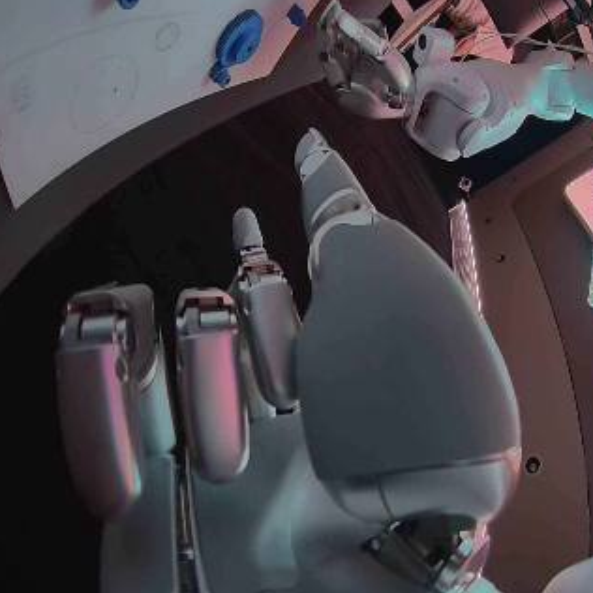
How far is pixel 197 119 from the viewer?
12.26 inches

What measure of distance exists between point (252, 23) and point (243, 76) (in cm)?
11.2

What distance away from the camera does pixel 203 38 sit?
7.09 inches

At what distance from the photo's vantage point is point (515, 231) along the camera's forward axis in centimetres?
148.8

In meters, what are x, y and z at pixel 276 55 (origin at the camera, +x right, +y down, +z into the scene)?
(-0.036, -0.303, 0.325)

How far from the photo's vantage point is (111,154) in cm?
20.6

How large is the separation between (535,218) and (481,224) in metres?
0.544

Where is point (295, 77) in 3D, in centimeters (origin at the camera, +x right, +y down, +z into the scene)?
(-0.8, -40.0, 49.1)

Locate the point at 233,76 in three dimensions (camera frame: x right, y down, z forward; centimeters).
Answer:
(-8.9, -23.5, 28.2)

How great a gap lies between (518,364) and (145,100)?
1.625 meters

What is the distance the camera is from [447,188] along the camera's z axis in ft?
7.570

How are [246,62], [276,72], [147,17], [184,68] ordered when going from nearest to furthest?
[147,17] → [184,68] → [246,62] → [276,72]

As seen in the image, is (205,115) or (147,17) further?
(205,115)

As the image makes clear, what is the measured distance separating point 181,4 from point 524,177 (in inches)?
113.16

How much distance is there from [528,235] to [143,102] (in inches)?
87.31

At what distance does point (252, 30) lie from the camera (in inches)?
8.04

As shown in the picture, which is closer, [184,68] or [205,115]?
[184,68]

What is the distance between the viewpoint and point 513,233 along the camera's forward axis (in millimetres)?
1500

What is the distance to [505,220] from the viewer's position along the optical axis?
164.0cm

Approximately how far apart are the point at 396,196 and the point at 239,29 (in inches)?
66.48

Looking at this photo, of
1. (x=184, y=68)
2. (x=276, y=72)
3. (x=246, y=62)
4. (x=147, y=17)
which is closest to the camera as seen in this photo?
(x=147, y=17)

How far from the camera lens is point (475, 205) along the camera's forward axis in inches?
82.84
